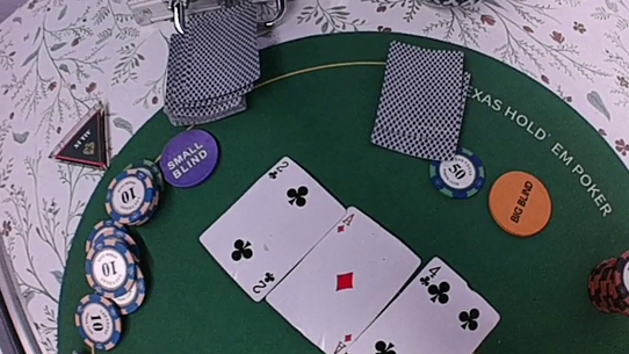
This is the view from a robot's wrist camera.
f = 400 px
Question: With the gripper opened to 8 centimetres, will the playing card seen at (354, 272) fit between the fingers?
[A] No [B] Yes
Answer: [B] Yes

Question: Guess the length of the playing card seen at (354, 272).
[A] 4.0 centimetres [B] 37.8 centimetres [C] 17.8 centimetres [D] 8.4 centimetres
Answer: [D] 8.4 centimetres

Question: Give me the range from the camera to the playing card seen at (354, 272).
[A] 24.8 centimetres [B] 46.8 centimetres [C] 167.3 centimetres [D] 88.5 centimetres
Answer: [A] 24.8 centimetres

Question: What's the distance to the orange big blind button from the camera position?
[A] 14.4 centimetres [B] 27.0 centimetres [C] 7.7 centimetres [D] 4.1 centimetres
Answer: [B] 27.0 centimetres

